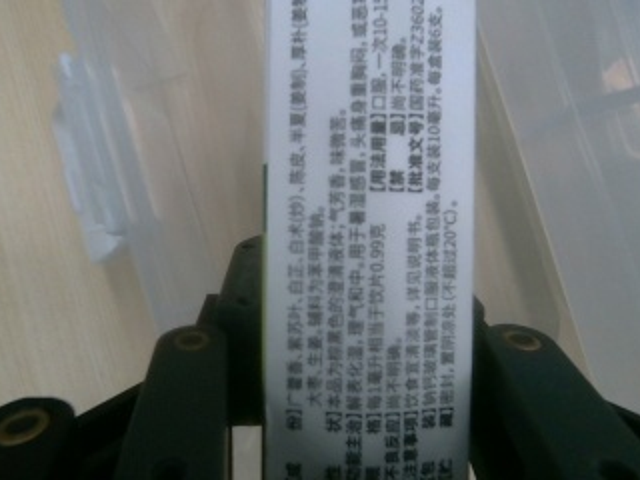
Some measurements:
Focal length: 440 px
How far off is the surface at column 441, row 251 from the surface at column 207, row 389?
Options: 1.6 inches | 1.1 inches
1.6 inches
Find the real distance, not the image one, between the surface at column 91, row 359 and the surface at column 41, row 267.
Options: 9.0 inches | 5.7 inches | 3.6 inches | 2.3 inches
2.3 inches
What is the depth value of the surface at column 41, row 267?
Options: 9.0 inches | 66.2 inches | 17.5 inches | 34.1 inches
9.0 inches
